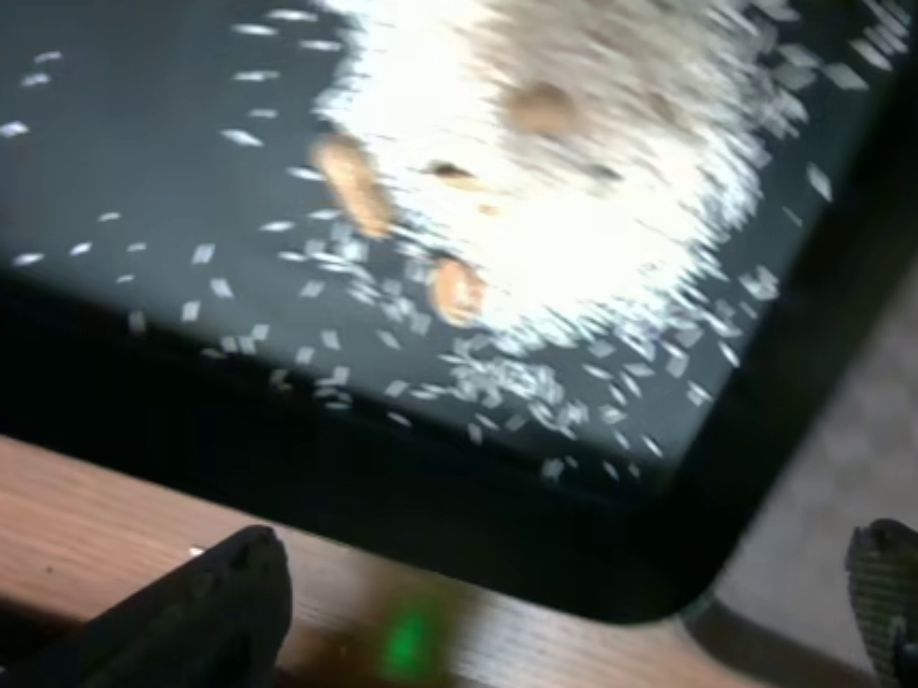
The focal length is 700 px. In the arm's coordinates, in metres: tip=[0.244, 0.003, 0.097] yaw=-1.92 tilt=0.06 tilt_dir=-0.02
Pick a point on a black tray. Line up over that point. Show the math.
Black tray: pixel (11, 353)
Spot straight below the gripper: (570, 291)
Error right in the picture ≈ -0.153 m
Error up in the picture ≈ -0.017 m
Picture right, in the arm's axes = (cos(yaw), sin(yaw)) = (cos(-1.92), sin(-1.92)) = (-0.342, -0.940)
Picture up, in the arm's axes = (-sin(yaw), cos(yaw)) = (0.940, -0.342)
Move = error right × picture right + error up × picture up = -0.153 × (-0.342, -0.940) + (-0.017) × (0.940, -0.342) = (0.036, 0.150) m
Goal = tip + move = (0.244, 0.003) + (0.036, 0.150) = (0.280, 0.153) m
Distance to move = √(0.036² + 0.150²) = 0.154 m
Lined up to begin with (within 0.02 m)? 0.154 ≥ 0.02, so no
